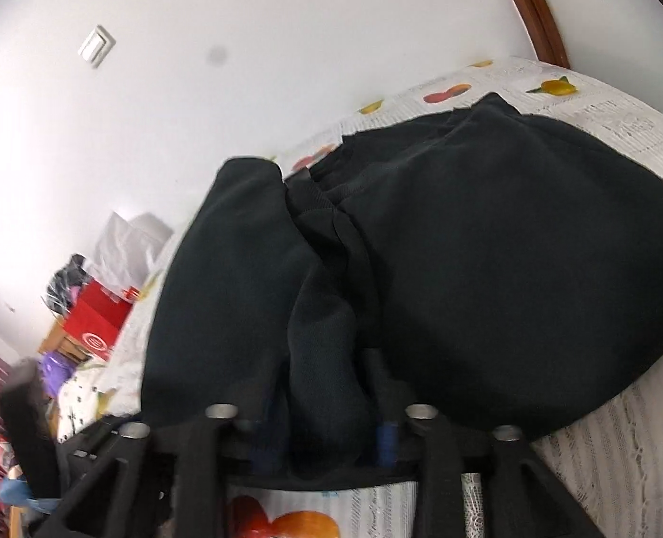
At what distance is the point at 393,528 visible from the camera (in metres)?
0.09

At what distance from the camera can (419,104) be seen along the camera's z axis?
1.261ft

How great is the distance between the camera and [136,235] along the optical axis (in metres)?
0.64

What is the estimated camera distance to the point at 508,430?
0.06m

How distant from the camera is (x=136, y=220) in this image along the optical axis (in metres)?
0.67

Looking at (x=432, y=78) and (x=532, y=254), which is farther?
(x=432, y=78)

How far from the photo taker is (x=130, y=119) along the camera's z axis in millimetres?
487

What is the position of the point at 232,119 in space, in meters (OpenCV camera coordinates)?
(-0.199, -0.309, 0.522)

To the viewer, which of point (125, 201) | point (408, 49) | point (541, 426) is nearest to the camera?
point (541, 426)

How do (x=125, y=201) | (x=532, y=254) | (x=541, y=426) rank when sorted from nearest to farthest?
(x=541, y=426), (x=532, y=254), (x=125, y=201)

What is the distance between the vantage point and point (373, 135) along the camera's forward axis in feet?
1.09

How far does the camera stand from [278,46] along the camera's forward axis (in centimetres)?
42.3

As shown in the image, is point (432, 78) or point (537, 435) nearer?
point (537, 435)

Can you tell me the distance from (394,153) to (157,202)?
62.6 centimetres

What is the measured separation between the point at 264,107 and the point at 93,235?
2.275 ft

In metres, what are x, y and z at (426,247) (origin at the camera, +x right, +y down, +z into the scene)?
(0.052, -0.012, 0.155)

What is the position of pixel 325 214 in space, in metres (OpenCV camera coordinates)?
(-0.004, -0.034, 0.181)

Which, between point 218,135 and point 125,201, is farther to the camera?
point 125,201

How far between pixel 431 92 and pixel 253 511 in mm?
555

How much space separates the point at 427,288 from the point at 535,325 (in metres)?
0.06

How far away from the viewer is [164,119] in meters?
0.50

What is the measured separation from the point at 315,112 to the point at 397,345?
1.705ft

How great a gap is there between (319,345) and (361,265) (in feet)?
0.22
